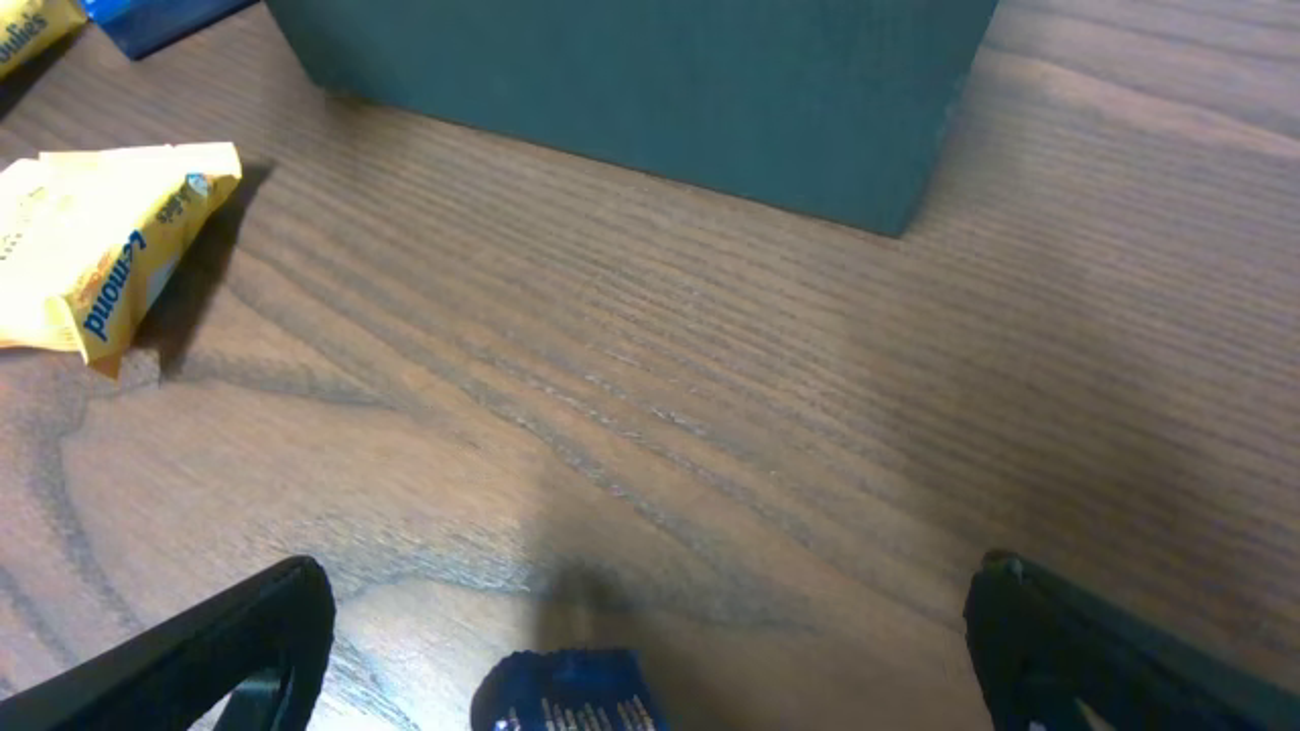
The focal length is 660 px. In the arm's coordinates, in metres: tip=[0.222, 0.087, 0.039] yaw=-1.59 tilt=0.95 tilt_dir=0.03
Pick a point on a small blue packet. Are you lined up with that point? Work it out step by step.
Small blue packet: pixel (571, 689)
Where the gripper would land, going straight down: (660, 646)
Offset right in the image ≈ -0.015 m
Offset up in the image ≈ -0.009 m
Image right, in the arm's axes = (cos(yaw), sin(yaw)) = (cos(-1.59), sin(-1.59)) = (-0.019, -1.000)
Image up, in the arm's axes = (-sin(yaw), cos(yaw)) = (1.000, -0.019)
Move = offset right · image right + offset up · image up = -0.015 · (-0.019, -1.000) + (-0.009) · (1.000, -0.019) = (-0.009, 0.015) m
Target = tip + move = (0.222, 0.087) + (-0.009, 0.015) = (0.213, 0.102) m
Length of the move = √((-0.009)² + 0.015²) = 0.017 m
Lined up (within 0.02 m)? 0.017 < 0.02, so yes
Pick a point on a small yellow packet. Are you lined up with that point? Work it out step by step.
Small yellow packet: pixel (106, 212)
Where the gripper would land, going straight down: (660, 646)
Offset right in the image ≈ -0.147 m
Offset up in the image ≈ 0.103 m
Image right, in the arm's axes = (cos(yaw), sin(yaw)) = (cos(-1.59), sin(-1.59)) = (-0.019, -1.000)
Image up, in the arm's axes = (-sin(yaw), cos(yaw)) = (1.000, -0.019)
Move = offset right · image right + offset up · image up = -0.147 · (-0.019, -1.000) + 0.103 · (1.000, -0.019) = (0.106, 0.145) m
Target = tip + move = (0.222, 0.087) + (0.106, 0.145) = (0.328, 0.232) m
Length of the move = √(0.106² + 0.145²) = 0.180 m
Lined up (within 0.02 m)? 0.180 ≥ 0.02, so no
